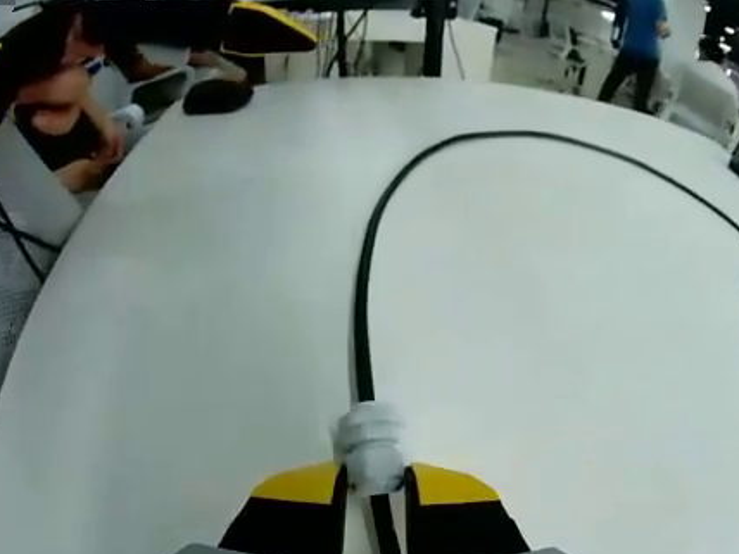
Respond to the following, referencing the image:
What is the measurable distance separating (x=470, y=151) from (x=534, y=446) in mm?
258

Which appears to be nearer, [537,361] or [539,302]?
[537,361]

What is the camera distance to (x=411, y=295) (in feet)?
0.597

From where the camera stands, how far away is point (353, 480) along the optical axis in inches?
4.07

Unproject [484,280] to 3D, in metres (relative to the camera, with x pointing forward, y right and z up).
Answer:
(0.191, 0.062, -0.002)

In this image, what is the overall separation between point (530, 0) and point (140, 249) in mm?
5830

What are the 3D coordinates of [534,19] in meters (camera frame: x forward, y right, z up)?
(3.854, 2.338, 3.668)

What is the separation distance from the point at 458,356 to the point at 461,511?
88 millimetres

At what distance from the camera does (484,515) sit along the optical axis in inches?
2.81

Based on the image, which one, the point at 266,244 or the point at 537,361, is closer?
the point at 537,361

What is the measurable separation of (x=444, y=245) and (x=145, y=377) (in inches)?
6.87

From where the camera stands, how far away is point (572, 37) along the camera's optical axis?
3.179 meters

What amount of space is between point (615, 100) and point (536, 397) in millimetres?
3997

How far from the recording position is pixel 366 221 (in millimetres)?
225

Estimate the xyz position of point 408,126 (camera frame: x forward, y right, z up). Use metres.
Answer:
(0.341, 0.039, 0.149)

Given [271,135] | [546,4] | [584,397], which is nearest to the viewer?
[584,397]

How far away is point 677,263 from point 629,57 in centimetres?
336.0

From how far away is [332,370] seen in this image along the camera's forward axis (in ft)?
0.495

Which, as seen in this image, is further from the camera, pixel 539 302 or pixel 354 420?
pixel 539 302

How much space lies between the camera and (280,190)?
0.251 meters

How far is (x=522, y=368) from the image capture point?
5.99 inches

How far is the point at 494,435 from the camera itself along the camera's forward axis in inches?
5.11

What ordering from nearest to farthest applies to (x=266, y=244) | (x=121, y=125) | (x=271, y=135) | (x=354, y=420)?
(x=354, y=420), (x=266, y=244), (x=271, y=135), (x=121, y=125)
